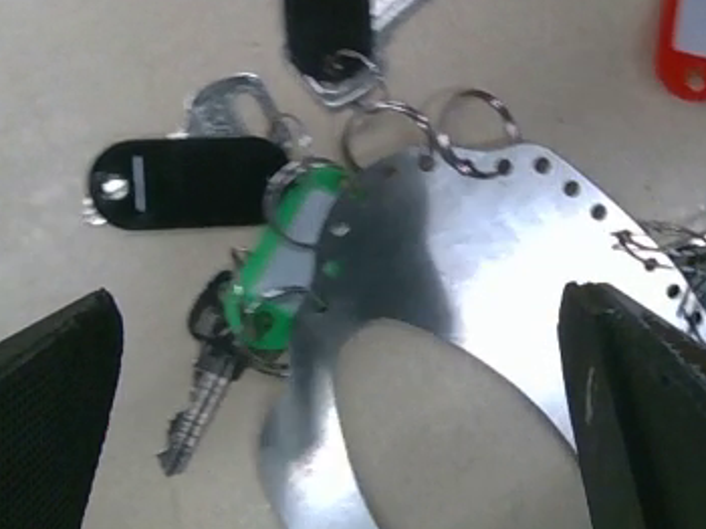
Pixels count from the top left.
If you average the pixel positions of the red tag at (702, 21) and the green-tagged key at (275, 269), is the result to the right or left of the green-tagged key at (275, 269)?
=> Right.
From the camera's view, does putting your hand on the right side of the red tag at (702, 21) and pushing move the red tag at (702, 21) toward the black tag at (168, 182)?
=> Yes.
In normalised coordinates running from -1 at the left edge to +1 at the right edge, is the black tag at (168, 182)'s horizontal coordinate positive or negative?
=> Negative.
